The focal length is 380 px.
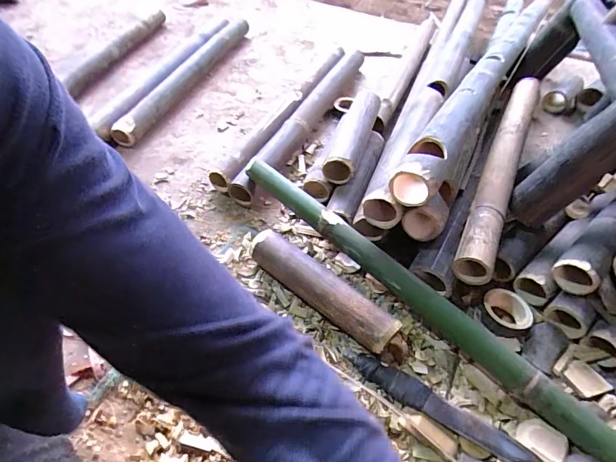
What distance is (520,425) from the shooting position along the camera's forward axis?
49.2 cm

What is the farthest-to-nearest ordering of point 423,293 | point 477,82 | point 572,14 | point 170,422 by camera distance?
point 572,14 → point 477,82 → point 423,293 → point 170,422

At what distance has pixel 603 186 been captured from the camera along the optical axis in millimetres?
755

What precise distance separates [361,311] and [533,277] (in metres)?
0.293

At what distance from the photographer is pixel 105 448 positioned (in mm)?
467

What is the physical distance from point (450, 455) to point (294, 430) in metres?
0.358

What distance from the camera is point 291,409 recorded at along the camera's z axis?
0.722 ft

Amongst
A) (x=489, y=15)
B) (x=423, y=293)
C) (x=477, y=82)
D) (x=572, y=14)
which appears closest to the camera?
(x=423, y=293)

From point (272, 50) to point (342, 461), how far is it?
117.0 cm

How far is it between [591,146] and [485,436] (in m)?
0.424

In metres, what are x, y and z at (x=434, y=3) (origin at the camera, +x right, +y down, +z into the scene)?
(0.661, -1.186, 1.981)

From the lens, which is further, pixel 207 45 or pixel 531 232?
pixel 207 45

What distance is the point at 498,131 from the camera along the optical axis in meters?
0.757

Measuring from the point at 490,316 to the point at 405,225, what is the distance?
7.35 inches

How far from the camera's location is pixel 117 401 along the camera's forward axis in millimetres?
497

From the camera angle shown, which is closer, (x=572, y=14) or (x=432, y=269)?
(x=432, y=269)

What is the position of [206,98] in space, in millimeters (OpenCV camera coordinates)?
(-253, -332, 954)

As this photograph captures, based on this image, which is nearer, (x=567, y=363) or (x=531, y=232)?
(x=567, y=363)

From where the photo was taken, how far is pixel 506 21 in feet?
4.081

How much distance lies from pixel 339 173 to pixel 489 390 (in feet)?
1.363

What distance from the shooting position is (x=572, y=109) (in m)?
1.033

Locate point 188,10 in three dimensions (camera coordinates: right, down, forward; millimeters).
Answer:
(-386, -715, 1233)

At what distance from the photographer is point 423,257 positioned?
593 mm
